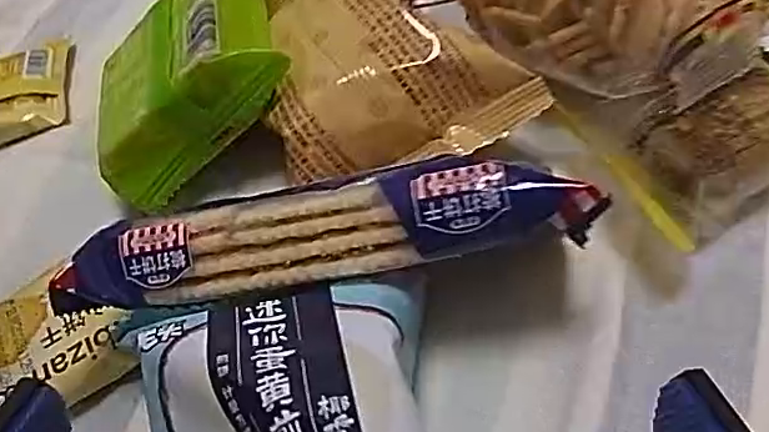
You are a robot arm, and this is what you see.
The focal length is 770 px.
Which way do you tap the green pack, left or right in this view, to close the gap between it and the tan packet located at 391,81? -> right
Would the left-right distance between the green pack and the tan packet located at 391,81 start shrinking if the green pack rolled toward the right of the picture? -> yes
